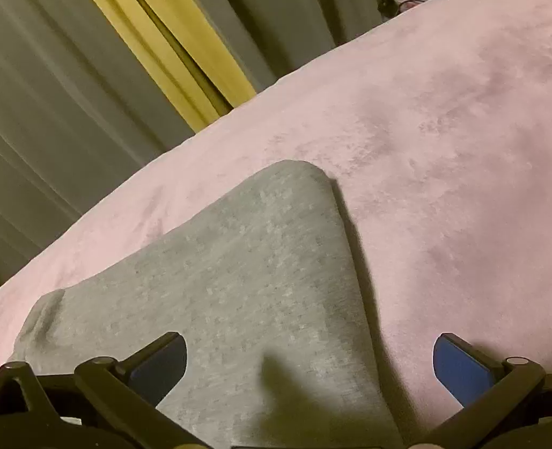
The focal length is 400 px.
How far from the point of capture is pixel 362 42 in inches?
17.17

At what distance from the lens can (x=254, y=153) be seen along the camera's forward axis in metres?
0.389

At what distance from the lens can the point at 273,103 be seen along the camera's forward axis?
44.8 centimetres

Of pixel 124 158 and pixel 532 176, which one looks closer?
pixel 532 176

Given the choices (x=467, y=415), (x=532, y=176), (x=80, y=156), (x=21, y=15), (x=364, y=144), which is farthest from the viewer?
(x=80, y=156)

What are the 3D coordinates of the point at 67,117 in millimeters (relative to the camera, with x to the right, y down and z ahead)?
(-689, -353, 1154)

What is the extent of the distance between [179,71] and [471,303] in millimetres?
1128

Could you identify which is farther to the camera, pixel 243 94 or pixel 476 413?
pixel 243 94

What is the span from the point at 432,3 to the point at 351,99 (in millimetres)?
208

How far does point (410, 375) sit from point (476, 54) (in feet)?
0.866

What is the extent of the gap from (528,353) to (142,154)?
4.229 feet

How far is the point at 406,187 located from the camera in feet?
0.816

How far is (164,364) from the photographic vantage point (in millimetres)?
115

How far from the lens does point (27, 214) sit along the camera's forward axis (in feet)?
4.444

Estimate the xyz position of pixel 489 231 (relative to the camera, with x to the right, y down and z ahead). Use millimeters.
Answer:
(116, 3, 196)

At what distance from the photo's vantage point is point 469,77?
274mm

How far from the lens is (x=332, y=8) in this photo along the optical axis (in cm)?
105.0

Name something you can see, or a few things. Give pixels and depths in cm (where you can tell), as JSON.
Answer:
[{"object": "grey pants", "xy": [249, 276]}, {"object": "pink blanket", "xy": [544, 146], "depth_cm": 20.1}]
